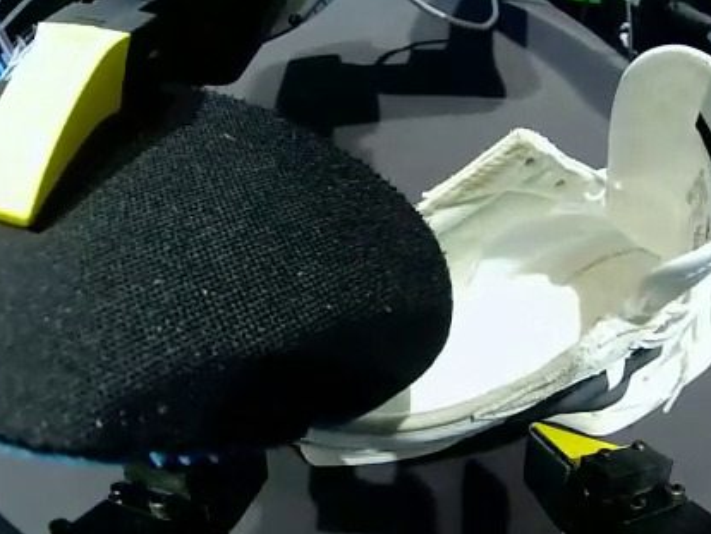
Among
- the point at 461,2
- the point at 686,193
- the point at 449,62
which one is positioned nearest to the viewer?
the point at 686,193

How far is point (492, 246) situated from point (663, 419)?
0.504 feet

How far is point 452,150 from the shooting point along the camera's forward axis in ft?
0.870

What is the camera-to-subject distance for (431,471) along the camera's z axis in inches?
6.30

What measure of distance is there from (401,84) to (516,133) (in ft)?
0.868

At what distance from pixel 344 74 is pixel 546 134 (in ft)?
0.701

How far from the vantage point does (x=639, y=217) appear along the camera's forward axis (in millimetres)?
103

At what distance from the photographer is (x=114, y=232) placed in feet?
0.158

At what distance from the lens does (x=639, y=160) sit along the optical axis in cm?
8.4

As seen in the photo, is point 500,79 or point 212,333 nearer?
point 212,333

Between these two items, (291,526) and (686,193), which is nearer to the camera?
(686,193)

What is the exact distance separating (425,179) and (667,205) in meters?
0.180

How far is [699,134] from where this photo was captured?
5.7cm

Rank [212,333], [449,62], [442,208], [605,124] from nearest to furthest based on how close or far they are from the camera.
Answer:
[212,333], [442,208], [605,124], [449,62]

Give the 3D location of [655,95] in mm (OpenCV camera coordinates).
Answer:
(74, -48, 62)

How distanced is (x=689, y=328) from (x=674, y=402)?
73 millimetres

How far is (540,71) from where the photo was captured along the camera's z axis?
315 mm

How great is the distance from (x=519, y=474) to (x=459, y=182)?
0.480 feet

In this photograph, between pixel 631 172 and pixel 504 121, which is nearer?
pixel 631 172

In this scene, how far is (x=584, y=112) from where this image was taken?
27.3 centimetres

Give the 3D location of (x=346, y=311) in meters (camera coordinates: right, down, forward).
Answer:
(-0.002, 0.007, 0.058)

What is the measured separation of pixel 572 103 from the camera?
11.09 inches

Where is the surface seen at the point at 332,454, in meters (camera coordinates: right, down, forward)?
(-0.015, 0.095, 0.170)
